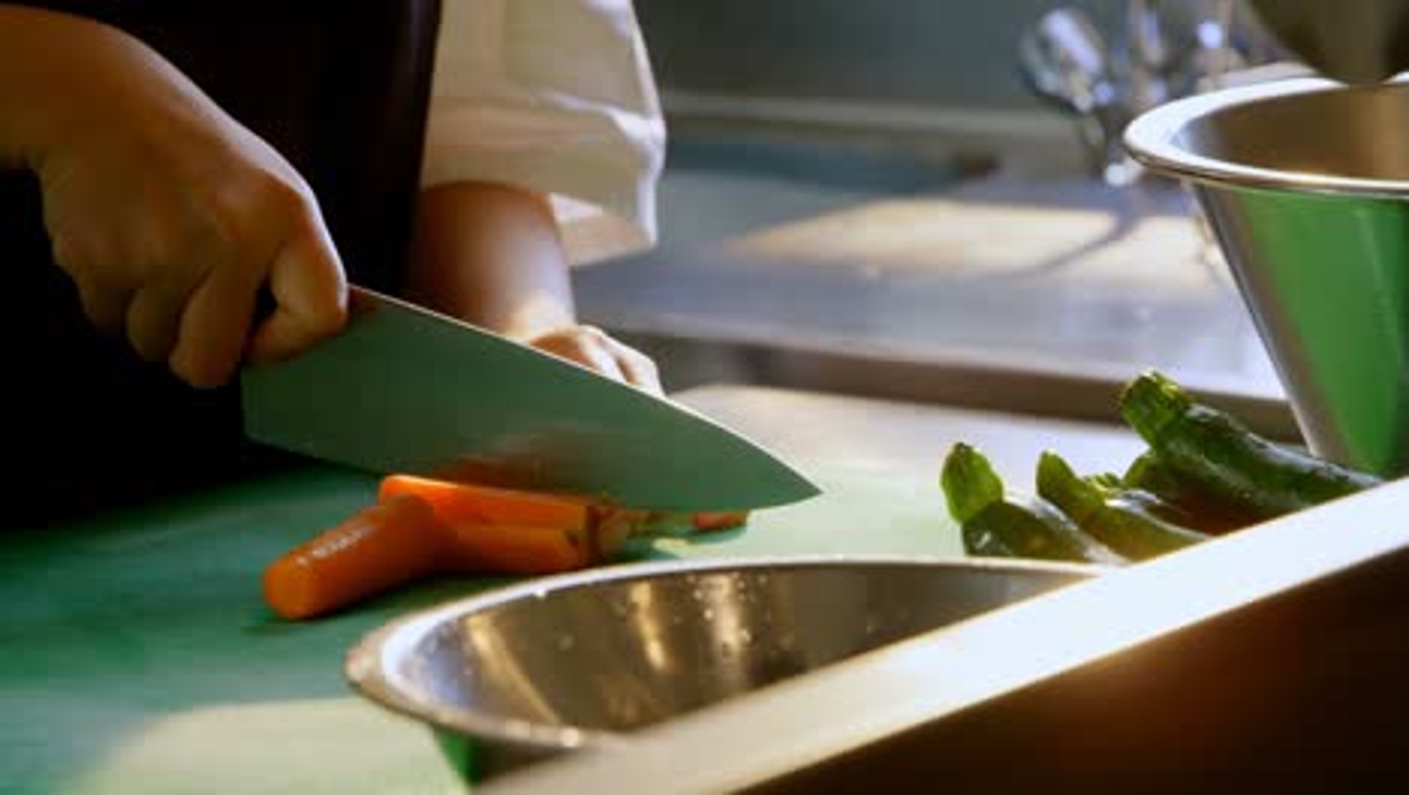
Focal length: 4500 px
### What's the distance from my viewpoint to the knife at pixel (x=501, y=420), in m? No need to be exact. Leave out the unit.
1.8

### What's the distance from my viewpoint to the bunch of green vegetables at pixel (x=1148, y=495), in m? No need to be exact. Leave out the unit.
1.7

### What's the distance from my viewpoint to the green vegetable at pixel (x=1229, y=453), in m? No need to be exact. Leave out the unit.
1.7

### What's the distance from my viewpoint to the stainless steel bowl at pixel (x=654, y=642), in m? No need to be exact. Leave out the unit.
1.3

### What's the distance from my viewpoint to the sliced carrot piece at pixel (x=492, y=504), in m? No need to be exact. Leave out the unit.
1.8

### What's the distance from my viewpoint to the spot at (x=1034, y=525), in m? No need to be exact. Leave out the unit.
1.7

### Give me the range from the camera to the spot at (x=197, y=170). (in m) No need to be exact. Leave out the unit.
1.7

